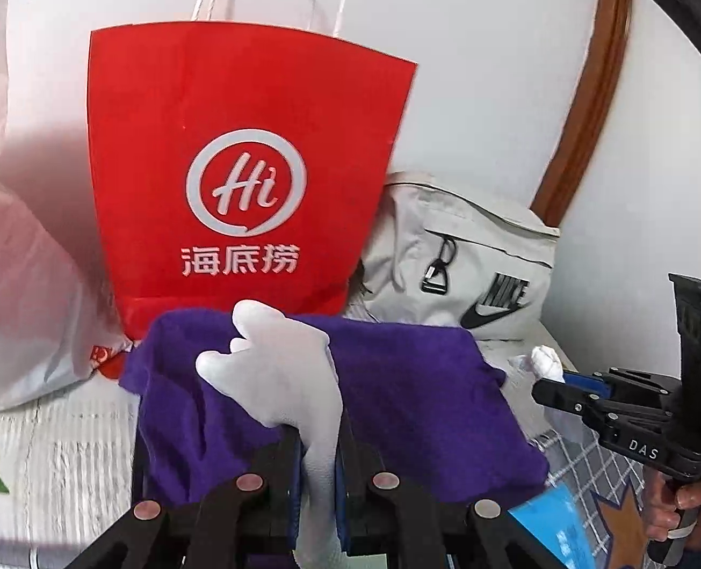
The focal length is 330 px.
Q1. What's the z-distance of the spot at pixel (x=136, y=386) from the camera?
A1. Around 19.0 centimeters.

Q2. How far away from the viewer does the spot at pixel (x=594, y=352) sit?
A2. Around 53.4 centimeters.

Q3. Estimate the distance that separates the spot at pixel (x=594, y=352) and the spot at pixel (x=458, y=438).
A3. Around 47.6 centimeters.

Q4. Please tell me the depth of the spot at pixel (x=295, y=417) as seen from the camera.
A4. Around 9.5 centimeters.

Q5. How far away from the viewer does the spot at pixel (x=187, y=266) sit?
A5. Around 24.1 centimeters.

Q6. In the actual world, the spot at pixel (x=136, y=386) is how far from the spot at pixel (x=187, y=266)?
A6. Around 10.2 centimeters.

